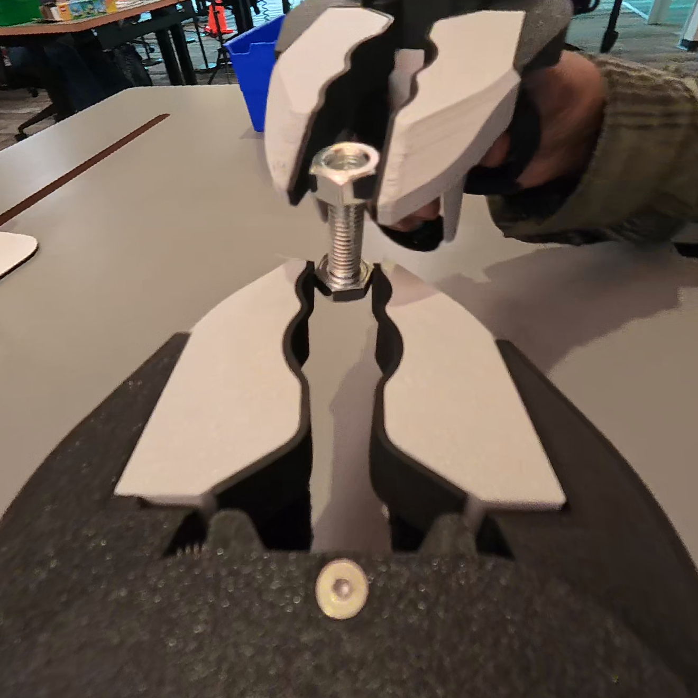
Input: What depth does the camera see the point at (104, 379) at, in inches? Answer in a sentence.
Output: Seen from the camera, the point at (104, 379) lies at a depth of 10.1 in.
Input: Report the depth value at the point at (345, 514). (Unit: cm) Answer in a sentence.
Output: Along the camera's viewing axis, the point at (345, 514) is 19.4 cm out.
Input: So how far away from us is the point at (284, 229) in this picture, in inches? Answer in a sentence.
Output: From the lens, the point at (284, 229) is about 13.9 in away.
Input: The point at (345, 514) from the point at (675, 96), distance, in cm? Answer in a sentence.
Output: The 3D distance between the point at (345, 514) and the point at (675, 96) comes to 25.0 cm.
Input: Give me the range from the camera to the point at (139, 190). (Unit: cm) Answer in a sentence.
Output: The z-distance from the camera to the point at (139, 190) is 42.9 cm.
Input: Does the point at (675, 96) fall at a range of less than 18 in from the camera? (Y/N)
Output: Y
